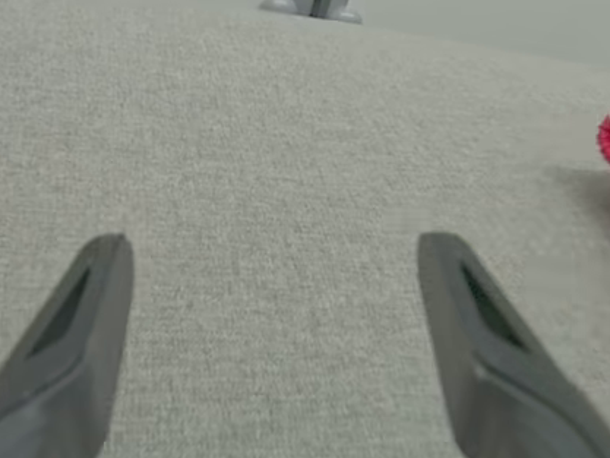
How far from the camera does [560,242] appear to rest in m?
0.259

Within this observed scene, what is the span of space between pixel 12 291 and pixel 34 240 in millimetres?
19

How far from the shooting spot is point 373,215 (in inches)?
9.50

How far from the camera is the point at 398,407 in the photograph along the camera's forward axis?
187 mm

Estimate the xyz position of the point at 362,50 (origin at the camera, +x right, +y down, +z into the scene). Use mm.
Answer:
(28, -90, 361)

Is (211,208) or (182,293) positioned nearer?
(182,293)

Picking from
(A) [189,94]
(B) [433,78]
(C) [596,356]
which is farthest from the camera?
(B) [433,78]

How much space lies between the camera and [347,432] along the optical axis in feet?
0.582

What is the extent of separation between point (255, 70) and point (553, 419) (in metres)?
0.251

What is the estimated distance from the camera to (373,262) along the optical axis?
0.224 meters

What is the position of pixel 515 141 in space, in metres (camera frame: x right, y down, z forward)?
(0.090, -0.038, 0.312)

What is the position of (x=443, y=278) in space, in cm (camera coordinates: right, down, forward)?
(1.8, 0.6, 9.5)

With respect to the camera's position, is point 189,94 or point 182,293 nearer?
point 182,293

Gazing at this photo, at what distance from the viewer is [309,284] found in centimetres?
21.0

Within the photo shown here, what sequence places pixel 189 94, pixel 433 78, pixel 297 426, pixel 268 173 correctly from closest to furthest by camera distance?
pixel 297 426
pixel 268 173
pixel 189 94
pixel 433 78

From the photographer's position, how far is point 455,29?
78.3 centimetres

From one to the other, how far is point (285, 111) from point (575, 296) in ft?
0.407

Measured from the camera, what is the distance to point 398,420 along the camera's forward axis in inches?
7.25

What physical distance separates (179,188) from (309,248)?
4.5cm

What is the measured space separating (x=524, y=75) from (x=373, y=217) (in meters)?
0.193

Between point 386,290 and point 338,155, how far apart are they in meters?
0.067

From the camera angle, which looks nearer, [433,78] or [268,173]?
[268,173]

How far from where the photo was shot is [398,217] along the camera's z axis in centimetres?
24.5
